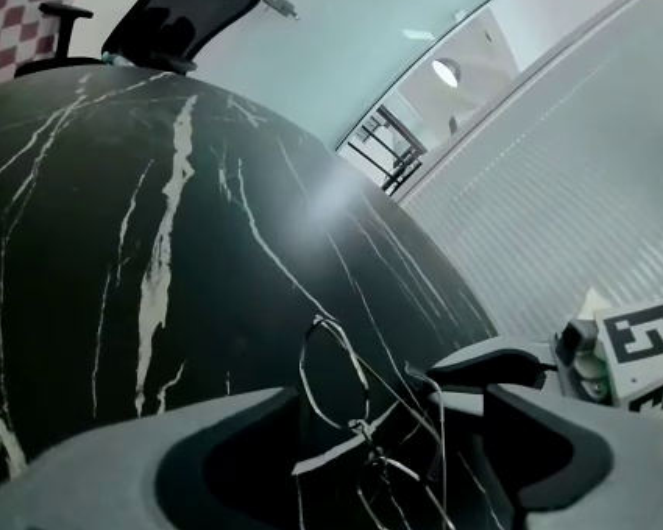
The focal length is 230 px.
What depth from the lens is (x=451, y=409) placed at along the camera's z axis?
0.129 meters

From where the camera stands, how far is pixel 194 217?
0.165 meters

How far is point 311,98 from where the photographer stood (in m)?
1.369

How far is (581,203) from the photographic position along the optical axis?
36.9 centimetres

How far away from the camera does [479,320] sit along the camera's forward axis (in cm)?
39.8

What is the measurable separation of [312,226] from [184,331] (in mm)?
168

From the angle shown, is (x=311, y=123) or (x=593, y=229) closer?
(x=593, y=229)

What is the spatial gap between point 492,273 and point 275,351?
0.604 m

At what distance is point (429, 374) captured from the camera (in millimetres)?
166

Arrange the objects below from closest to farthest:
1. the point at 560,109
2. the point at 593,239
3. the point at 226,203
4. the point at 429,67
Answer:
the point at 226,203 < the point at 593,239 < the point at 560,109 < the point at 429,67

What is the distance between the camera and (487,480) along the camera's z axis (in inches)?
5.05

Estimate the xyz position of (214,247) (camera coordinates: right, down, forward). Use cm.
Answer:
(-7.9, -1.2, 16.0)

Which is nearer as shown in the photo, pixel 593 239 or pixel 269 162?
pixel 269 162

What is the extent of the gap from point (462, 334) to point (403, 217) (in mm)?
333

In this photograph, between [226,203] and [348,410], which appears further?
[226,203]

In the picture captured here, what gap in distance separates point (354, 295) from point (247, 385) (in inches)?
4.97

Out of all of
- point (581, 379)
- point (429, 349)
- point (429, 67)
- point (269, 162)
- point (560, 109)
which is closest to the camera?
point (581, 379)

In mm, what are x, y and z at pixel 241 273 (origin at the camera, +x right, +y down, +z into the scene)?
(-60, 5, 158)

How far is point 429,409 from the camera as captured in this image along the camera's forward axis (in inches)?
6.03

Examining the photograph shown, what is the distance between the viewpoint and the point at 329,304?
0.187 metres

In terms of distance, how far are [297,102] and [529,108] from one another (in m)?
1.304

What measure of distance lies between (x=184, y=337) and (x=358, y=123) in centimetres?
178.0

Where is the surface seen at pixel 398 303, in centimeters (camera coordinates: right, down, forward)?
(7.3, 4.3, 25.1)
